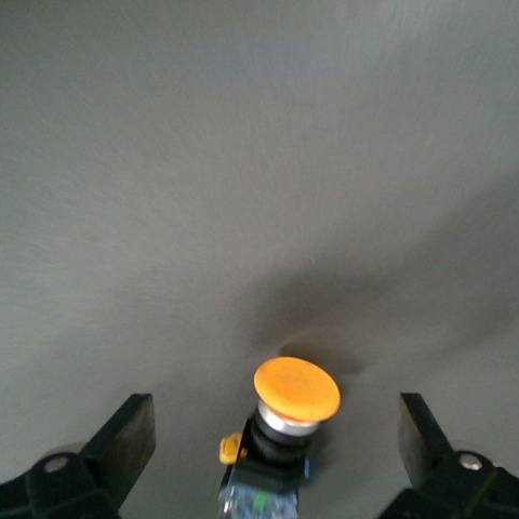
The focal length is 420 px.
the yellow-orange cap at x=294, y=386 how wide
Give it in cm.
roughly 3.7 cm
